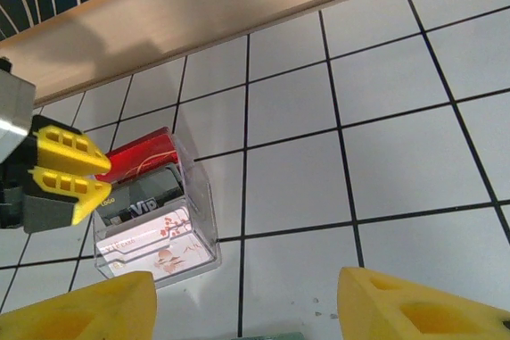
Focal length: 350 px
1. In the image, to move the box located at (x=154, y=226) to the red credit card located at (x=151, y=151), is the direction down or up?
up
2. In which horizontal direction in the image must the box located at (x=154, y=226) be moved to line up with the gripper?
right
3. Tell me: right or left, which way does the red credit card have to move to be centred across the width of the photo?
right
